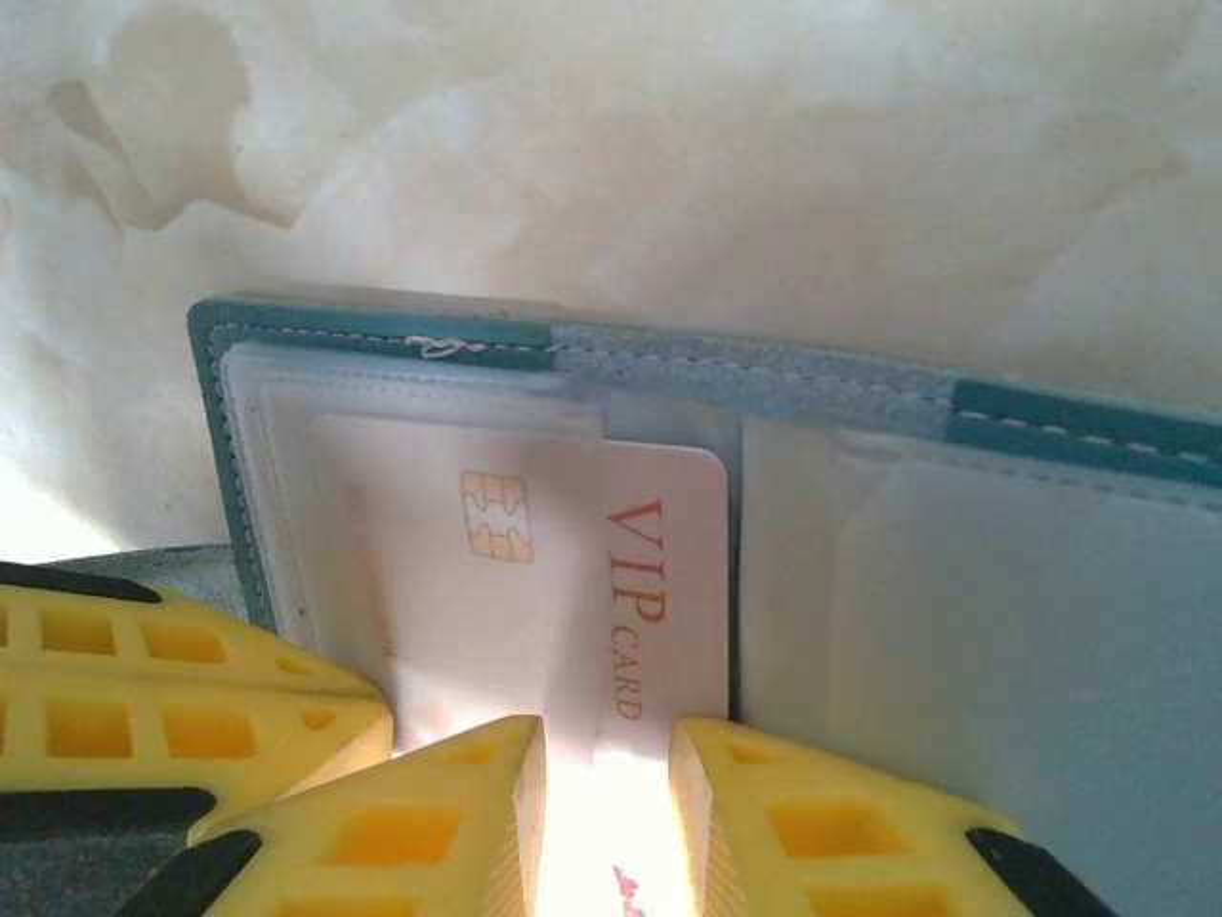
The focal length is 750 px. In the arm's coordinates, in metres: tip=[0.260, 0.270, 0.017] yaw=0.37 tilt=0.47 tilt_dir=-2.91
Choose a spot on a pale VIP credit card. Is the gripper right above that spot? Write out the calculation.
Pale VIP credit card: pixel (573, 554)
Spot straight below the gripper: (620, 744)
Error right in the picture ≈ -0.006 m
Error up in the picture ≈ 0.025 m
Picture right, in the arm's axes = (cos(yaw), sin(yaw)) = (cos(0.37), sin(0.37)) = (0.932, 0.362)
Picture up, in the arm's axes = (-sin(yaw), cos(yaw)) = (-0.362, 0.932)
Move = error right × picture right + error up × picture up = -0.006 × (0.932, 0.362) + 0.025 × (-0.362, 0.932) = (-0.015, 0.021) m
Target = tip + move = (0.260, 0.270) + (-0.015, 0.021) = (0.245, 0.291) m
Distance to move = √((-0.015)² + 0.021²) = 0.026 m
Lined up (within 0.02 m)? 0.026 ≥ 0.02, so no
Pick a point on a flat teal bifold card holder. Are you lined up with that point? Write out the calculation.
Flat teal bifold card holder: pixel (382, 329)
Spot straight below the gripper: (620, 744)
Error right in the picture ≈ -0.035 m
Error up in the picture ≈ 0.048 m
Picture right, in the arm's axes = (cos(yaw), sin(yaw)) = (cos(0.37), sin(0.37)) = (0.932, 0.362)
Picture up, in the arm's axes = (-sin(yaw), cos(yaw)) = (-0.362, 0.932)
Move = error right × picture right + error up × picture up = -0.035 × (0.932, 0.362) + 0.048 × (-0.362, 0.932) = (-0.050, 0.032) m
Target = tip + move = (0.260, 0.270) + (-0.050, 0.032) = (0.210, 0.302) m
Distance to move = √((-0.050)² + 0.032²) = 0.059 m
Lined up (within 0.02 m)? 0.059 ≥ 0.02, so no
